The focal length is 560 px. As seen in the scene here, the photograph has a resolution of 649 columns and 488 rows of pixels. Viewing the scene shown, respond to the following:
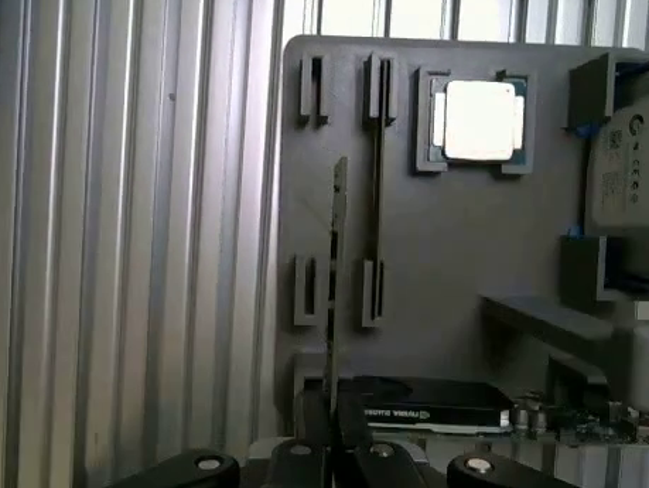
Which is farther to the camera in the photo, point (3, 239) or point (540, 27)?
point (540, 27)

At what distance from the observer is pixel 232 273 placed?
12.48 inches

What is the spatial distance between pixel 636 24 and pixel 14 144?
0.36 m

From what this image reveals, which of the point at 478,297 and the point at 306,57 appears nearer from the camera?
the point at 306,57

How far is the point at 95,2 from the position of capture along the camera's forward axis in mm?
306

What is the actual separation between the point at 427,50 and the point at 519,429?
20.3 cm

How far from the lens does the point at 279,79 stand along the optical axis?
0.32 m

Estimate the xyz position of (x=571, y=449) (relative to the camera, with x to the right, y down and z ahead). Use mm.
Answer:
(148, 123, 344)

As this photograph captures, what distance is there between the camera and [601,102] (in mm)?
291

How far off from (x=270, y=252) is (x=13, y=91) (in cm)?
17.2

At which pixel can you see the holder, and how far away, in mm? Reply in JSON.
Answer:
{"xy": [454, 269], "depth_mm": 320}

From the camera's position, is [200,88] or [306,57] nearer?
[306,57]

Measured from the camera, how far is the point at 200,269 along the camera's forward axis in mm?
314

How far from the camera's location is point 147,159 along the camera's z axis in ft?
1.02

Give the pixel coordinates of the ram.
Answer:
[340,232]

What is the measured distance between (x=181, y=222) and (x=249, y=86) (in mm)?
86

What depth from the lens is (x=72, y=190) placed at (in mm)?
306

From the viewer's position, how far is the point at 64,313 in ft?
1.00

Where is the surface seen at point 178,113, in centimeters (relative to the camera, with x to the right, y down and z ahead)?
(-8.3, -7.4, 31.1)
